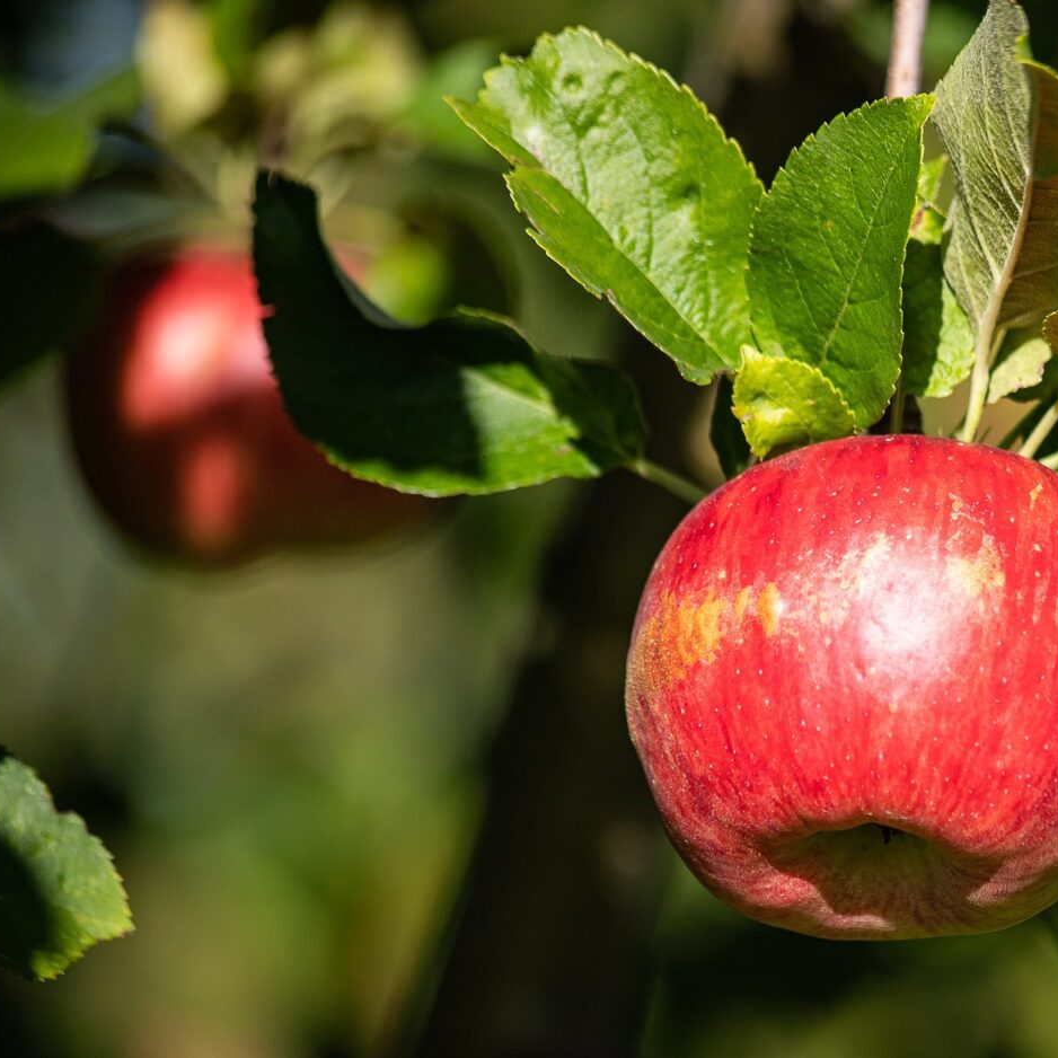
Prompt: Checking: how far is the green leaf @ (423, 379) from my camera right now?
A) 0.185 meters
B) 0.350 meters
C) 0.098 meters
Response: B)

